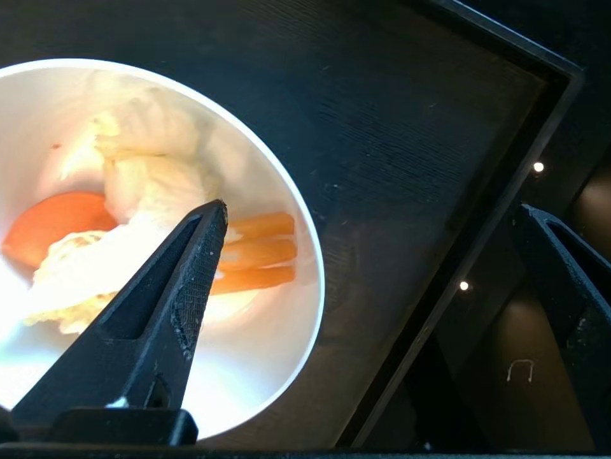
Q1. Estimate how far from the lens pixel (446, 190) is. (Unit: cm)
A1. approximately 15.4 centimetres

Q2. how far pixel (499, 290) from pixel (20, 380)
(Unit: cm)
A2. approximately 17.5 centimetres

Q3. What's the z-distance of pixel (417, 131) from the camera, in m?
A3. approximately 0.147 metres

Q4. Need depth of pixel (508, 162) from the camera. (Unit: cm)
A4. approximately 14.9 centimetres

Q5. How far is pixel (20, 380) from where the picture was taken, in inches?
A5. approximately 5.1 inches

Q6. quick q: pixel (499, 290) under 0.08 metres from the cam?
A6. no

